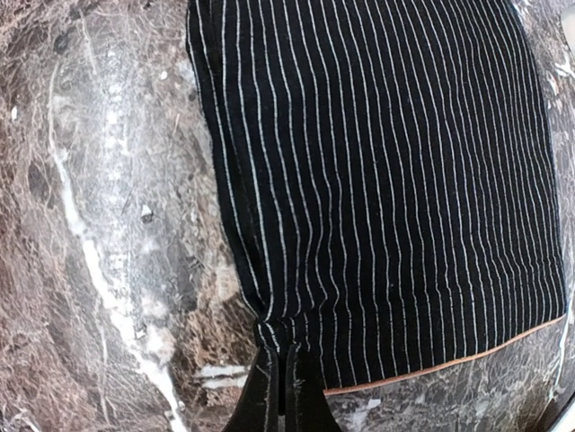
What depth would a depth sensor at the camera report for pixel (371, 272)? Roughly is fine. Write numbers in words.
One hundred millimetres.
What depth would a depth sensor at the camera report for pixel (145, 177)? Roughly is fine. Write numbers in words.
Ninety-four millimetres.
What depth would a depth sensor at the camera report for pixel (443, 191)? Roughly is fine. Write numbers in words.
One hundred three millimetres.
